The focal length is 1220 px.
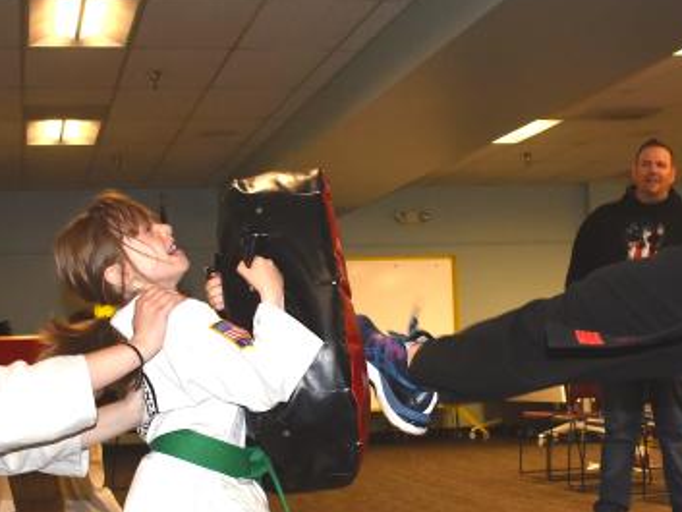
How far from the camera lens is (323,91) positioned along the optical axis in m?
9.75

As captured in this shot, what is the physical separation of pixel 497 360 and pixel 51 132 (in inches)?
378

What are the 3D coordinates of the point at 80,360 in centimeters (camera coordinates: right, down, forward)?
(-45, 18, 209)

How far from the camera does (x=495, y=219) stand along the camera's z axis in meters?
15.5

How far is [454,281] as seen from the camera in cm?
1531

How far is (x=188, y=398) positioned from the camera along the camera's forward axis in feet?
7.39

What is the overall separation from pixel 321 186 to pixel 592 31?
4703 millimetres

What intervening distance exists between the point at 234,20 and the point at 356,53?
1.25 m

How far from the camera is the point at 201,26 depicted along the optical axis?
25.7ft

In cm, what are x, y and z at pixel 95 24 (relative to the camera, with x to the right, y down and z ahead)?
(-154, -144, 785)

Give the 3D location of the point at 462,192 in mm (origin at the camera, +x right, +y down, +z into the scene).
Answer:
(1536, -788, 15484)

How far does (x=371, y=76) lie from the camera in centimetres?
843

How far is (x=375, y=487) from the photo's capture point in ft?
29.2

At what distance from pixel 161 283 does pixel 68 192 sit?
1279cm

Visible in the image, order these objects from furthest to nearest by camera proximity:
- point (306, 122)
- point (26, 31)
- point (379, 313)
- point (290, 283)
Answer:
point (379, 313) > point (306, 122) > point (26, 31) > point (290, 283)

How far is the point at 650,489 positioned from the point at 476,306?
724 centimetres

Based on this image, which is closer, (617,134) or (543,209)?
(617,134)

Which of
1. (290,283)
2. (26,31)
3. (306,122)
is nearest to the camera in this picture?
(290,283)

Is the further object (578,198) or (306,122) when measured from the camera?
(578,198)

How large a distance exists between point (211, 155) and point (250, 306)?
10.5m

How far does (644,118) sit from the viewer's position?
11115 mm

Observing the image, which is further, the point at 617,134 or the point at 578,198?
the point at 578,198

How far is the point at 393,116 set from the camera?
8.94 m
